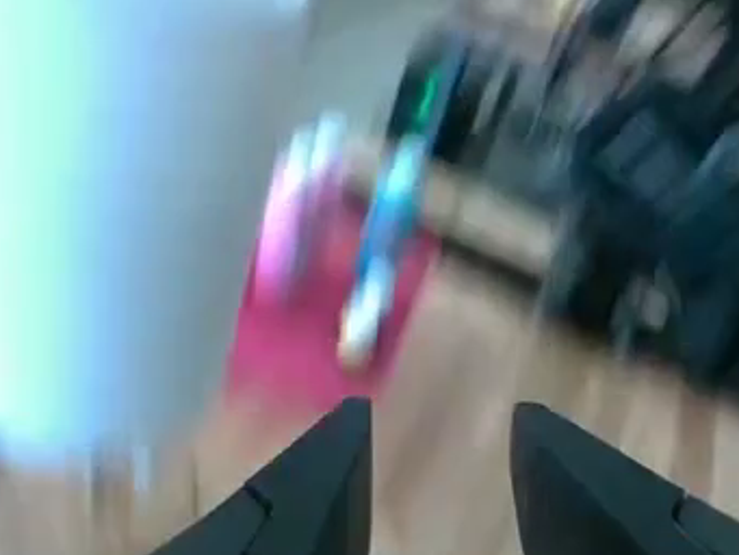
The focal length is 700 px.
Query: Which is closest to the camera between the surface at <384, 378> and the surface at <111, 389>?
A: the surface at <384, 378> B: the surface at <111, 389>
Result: B
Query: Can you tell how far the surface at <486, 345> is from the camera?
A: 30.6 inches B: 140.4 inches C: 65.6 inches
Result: A
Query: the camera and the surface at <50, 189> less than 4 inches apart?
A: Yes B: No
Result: B
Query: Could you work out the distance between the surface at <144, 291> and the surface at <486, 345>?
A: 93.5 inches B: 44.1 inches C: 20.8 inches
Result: C
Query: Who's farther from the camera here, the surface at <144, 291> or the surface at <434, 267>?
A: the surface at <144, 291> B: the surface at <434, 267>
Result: B
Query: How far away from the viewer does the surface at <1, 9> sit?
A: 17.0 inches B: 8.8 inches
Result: B
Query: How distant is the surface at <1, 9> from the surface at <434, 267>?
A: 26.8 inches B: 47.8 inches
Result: A
